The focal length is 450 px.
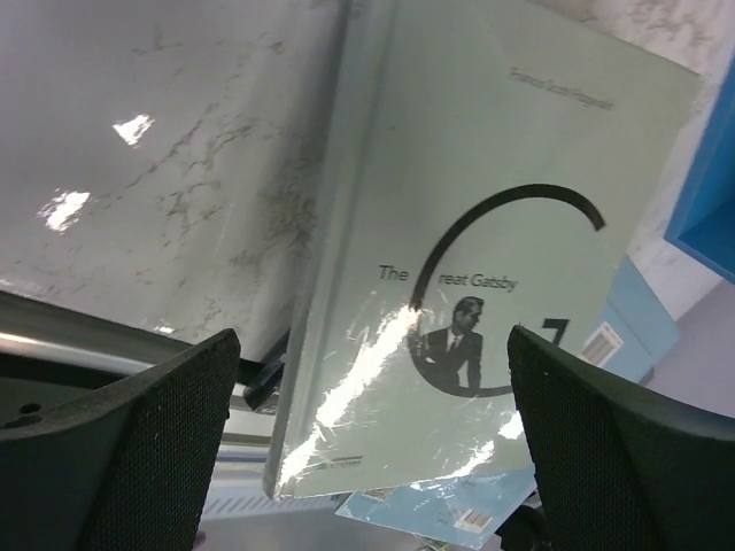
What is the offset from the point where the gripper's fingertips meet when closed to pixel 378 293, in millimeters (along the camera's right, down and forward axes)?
(3, -12, 32)

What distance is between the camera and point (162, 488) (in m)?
0.10

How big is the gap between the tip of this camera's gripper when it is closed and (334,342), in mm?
40

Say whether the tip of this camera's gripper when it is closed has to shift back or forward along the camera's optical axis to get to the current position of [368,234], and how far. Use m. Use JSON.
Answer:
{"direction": "forward", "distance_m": 0.021}

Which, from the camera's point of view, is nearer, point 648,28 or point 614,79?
point 614,79

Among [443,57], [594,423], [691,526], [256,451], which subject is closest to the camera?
[691,526]

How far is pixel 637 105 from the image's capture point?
18.4 centimetres

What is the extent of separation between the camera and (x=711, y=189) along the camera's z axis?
1.329ft

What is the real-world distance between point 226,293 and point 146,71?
0.320ft

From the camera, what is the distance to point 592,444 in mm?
89

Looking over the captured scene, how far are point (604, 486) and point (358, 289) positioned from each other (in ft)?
0.37

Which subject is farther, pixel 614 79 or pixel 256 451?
pixel 256 451

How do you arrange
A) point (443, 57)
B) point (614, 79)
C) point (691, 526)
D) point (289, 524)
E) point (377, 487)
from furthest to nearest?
point (289, 524) > point (377, 487) > point (614, 79) > point (443, 57) > point (691, 526)

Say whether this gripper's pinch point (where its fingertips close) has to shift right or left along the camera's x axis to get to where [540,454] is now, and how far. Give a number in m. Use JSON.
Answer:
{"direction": "right", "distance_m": 0.045}

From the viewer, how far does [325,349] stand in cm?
18.5

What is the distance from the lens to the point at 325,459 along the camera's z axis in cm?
20.7

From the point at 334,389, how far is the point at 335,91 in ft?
0.40

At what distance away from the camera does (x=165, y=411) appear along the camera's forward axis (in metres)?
0.10

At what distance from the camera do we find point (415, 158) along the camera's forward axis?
0.536ft

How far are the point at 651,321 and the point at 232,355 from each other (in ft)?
0.90

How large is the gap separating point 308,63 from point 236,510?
325mm

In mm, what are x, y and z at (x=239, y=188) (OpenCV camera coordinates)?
(-51, -33, 170)

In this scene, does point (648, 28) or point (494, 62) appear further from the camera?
point (648, 28)

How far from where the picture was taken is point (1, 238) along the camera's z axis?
0.14 meters

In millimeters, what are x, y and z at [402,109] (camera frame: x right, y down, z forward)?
(10, -58, 154)

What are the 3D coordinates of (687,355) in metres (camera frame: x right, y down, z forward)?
(0.543, 0.136, 0.772)

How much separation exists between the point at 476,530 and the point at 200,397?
11.10 inches
